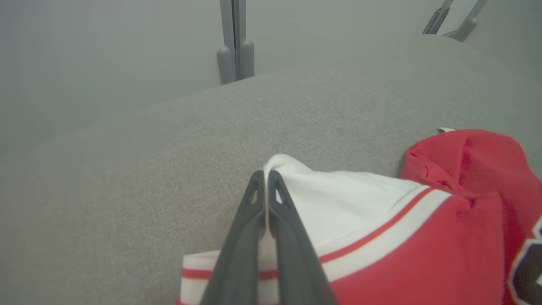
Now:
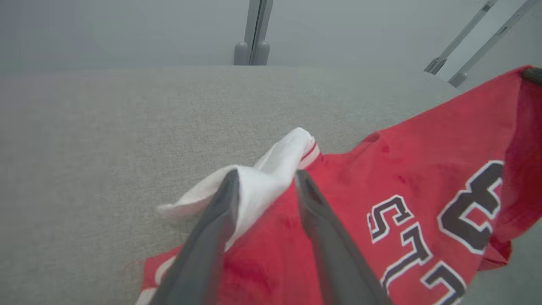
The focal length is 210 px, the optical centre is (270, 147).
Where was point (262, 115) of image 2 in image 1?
[253, 155]
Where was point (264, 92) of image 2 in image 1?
[252, 120]
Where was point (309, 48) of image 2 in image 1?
[296, 34]
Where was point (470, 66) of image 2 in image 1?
[478, 11]
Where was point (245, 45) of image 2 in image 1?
[227, 50]
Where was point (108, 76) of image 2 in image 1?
[75, 147]
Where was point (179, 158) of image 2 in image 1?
[164, 242]
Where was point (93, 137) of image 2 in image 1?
[67, 236]
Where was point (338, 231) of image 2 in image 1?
on the gripper
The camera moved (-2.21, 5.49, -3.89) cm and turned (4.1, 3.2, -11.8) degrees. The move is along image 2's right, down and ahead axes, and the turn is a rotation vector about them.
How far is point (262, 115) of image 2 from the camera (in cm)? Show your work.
Match in image 1: (253, 155)
Lens distortion: small
Without the rotation = (253, 155) rotated by (-4.1, -3.2, 11.8) degrees = (238, 165)
Parallax in y = 165 - 115 = 50 px
Pixels from centre = 165 - 147 = 18 px
Depth = (focal length * move down - pixels from centre * move ahead) / parallax = (210 * 5.49 - 18 * (-3.89)) / 50 = (1152.9 - (-70.02)) / 50 = 1222.92 / 50 = 24.5 cm
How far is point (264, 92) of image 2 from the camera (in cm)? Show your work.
Match in image 1: (252, 120)
Lens distortion: small
Without the rotation = (252, 120) rotated by (-4.1, -3.2, 11.8) degrees = (245, 131)
Parallax in y = 131 - 92 = 39 px
Pixels from centre = 131 - 147 = -16 px
Depth = (focal length * move down - pixels from centre * move ahead) / parallax = (210 * 5.49 - (-16) * (-3.89)) / 39 = (1152.9 - 62.24) / 39 = 1090.66 / 39 = 28.0 cm
